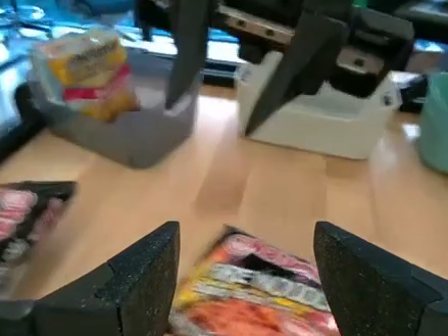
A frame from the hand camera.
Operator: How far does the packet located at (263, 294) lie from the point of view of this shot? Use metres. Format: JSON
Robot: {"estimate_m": 0.241}
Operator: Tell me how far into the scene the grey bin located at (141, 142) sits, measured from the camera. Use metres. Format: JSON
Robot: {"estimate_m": 0.384}
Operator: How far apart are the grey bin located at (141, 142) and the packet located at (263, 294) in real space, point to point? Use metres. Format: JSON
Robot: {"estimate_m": 0.226}
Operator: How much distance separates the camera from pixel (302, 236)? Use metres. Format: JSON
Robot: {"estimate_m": 0.332}
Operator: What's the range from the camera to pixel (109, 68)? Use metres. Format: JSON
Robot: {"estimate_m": 0.443}
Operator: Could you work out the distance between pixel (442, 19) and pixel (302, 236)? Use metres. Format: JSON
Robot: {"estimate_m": 0.753}
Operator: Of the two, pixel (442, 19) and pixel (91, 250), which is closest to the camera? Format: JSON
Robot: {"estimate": "pixel (91, 250)"}
